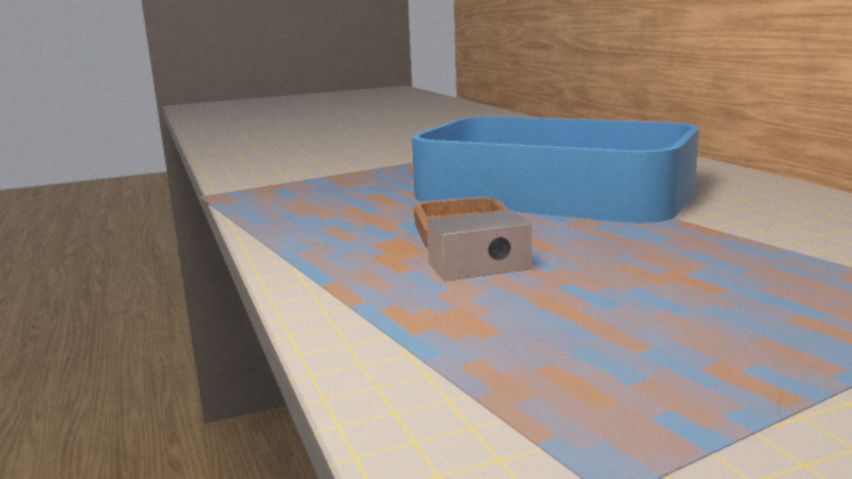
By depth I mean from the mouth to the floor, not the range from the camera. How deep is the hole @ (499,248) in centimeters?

2.1 centimetres.

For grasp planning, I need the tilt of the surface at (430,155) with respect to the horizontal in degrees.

90 deg.

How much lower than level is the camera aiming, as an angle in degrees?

17 deg.

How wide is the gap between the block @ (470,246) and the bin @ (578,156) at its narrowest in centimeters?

11.1 centimetres.

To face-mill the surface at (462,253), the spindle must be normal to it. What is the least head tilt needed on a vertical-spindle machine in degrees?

90 deg.

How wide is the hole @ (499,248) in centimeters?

1.7 centimetres.

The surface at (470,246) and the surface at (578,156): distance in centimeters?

17.8 centimetres.

